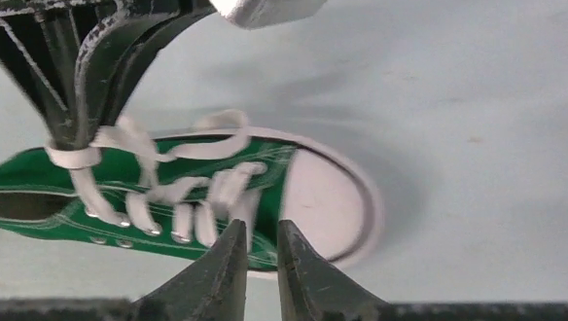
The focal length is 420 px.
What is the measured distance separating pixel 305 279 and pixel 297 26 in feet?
0.77

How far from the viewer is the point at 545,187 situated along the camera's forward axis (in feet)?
0.88

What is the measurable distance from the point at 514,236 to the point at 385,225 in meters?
0.08

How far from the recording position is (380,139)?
0.924 ft

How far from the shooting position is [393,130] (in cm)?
28.1

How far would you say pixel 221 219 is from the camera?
235 millimetres

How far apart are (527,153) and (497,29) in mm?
82

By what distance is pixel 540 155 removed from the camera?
0.27 meters

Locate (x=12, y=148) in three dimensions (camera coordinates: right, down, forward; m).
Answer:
(-0.211, -0.010, 0.313)

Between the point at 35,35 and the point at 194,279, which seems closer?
the point at 194,279

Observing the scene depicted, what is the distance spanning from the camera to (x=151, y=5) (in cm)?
12.6

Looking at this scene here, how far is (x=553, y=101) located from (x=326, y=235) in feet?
0.55

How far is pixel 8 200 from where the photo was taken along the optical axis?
0.779 feet

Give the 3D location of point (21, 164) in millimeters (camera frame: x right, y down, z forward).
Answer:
(-168, 3, 257)

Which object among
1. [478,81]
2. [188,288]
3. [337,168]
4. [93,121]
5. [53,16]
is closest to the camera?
[188,288]

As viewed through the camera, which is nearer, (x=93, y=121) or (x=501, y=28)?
(x=93, y=121)

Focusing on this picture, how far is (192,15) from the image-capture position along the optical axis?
147 millimetres

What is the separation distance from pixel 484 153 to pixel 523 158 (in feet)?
0.08

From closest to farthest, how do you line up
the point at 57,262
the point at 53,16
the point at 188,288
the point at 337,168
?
the point at 188,288 < the point at 53,16 < the point at 337,168 < the point at 57,262

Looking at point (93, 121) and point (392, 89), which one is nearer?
point (93, 121)

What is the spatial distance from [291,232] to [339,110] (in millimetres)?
173

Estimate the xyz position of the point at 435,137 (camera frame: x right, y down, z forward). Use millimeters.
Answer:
(98, -15, 278)

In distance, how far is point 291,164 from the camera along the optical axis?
0.25 meters
